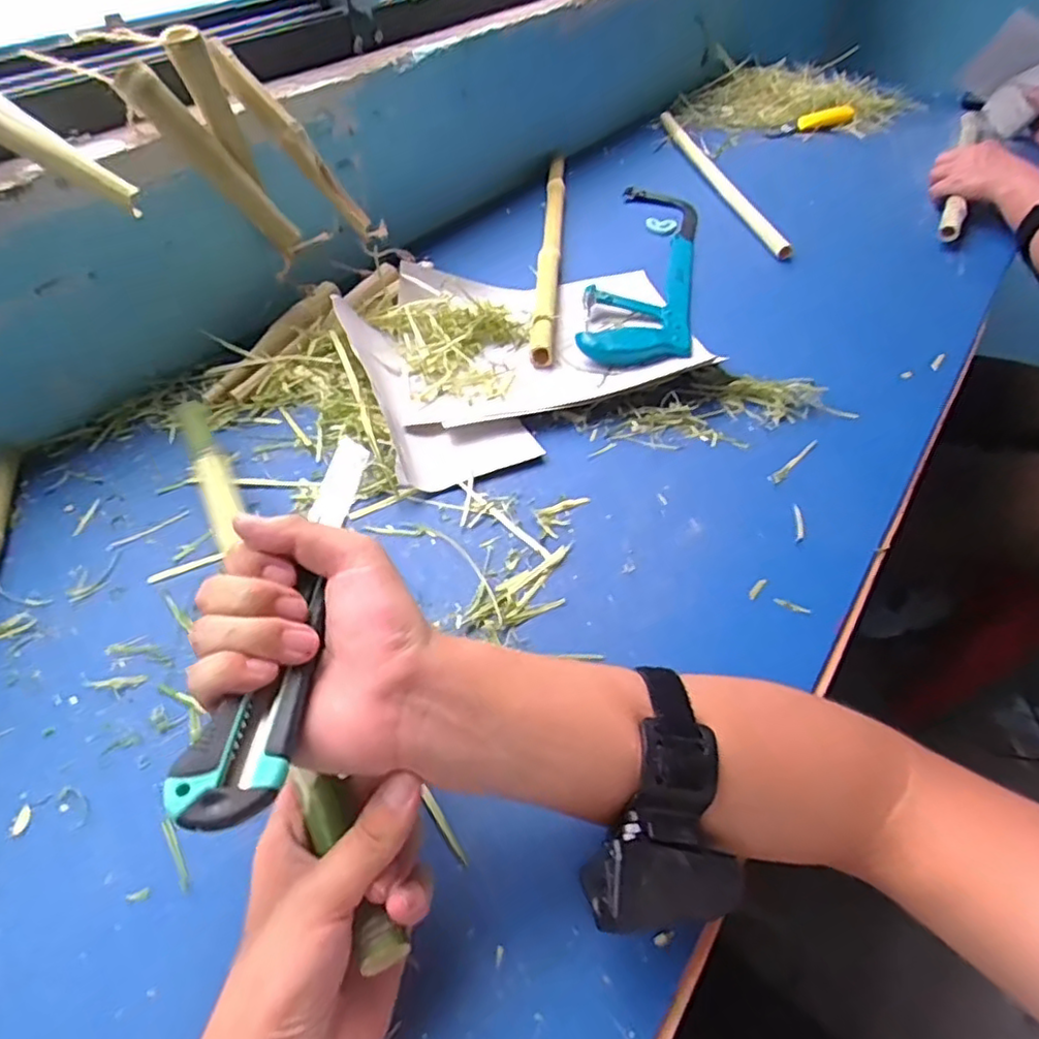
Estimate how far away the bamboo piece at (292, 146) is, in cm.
59.6
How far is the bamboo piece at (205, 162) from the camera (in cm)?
55.4
